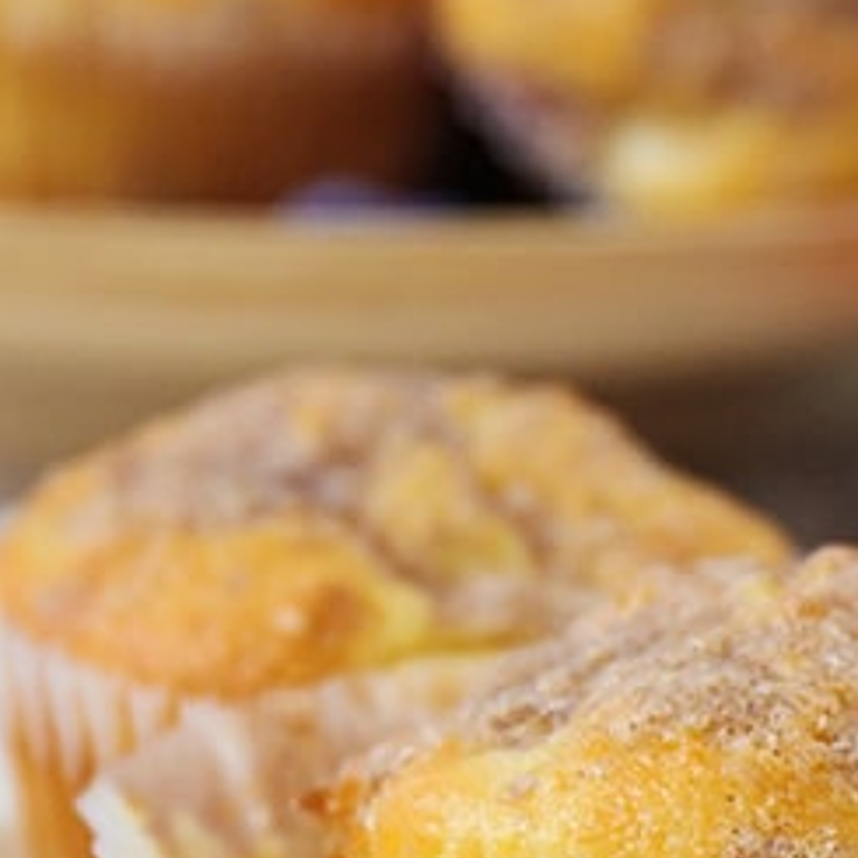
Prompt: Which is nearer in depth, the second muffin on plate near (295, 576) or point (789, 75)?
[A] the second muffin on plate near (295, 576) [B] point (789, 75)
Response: [A] the second muffin on plate near (295, 576)

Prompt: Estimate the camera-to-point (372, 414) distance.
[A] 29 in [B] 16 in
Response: [B] 16 in

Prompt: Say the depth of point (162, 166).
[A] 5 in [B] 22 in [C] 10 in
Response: [B] 22 in

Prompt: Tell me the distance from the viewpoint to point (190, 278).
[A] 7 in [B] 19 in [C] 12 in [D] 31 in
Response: [B] 19 in

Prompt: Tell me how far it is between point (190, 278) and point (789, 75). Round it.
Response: 3 in.

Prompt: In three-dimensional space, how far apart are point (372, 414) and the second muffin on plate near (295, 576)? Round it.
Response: 1 in.

